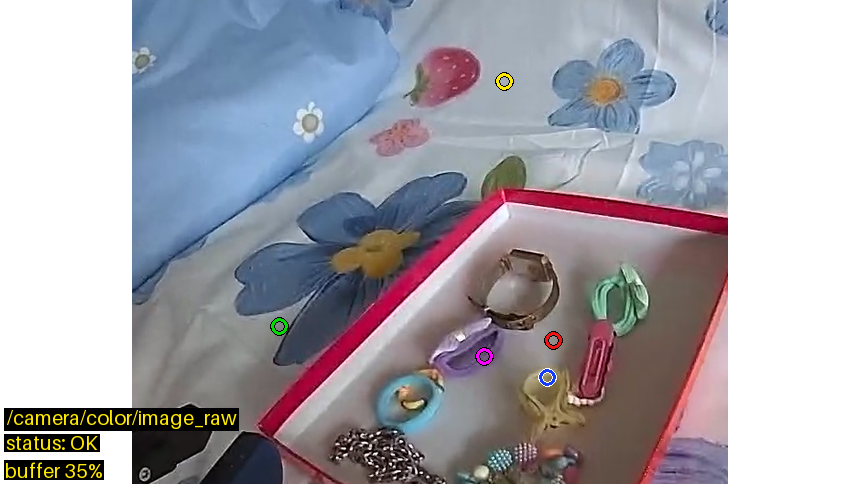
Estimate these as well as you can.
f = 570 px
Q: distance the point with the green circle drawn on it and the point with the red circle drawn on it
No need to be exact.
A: 245 millimetres.
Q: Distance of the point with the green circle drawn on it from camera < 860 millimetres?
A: Yes.
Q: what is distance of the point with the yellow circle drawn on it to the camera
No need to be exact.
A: 696 millimetres.
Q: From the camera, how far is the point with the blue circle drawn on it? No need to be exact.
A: 281 millimetres.
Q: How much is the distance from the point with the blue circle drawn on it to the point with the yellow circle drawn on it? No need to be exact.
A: 498 millimetres.
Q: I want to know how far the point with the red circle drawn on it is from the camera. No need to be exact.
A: 352 millimetres.
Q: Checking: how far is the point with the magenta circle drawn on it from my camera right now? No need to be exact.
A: 349 millimetres.
